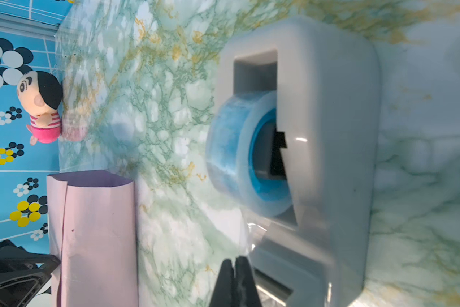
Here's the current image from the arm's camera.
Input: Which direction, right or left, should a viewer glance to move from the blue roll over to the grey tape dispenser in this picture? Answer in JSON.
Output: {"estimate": "right"}
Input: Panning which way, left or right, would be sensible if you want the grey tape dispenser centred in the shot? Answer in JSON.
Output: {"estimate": "right"}
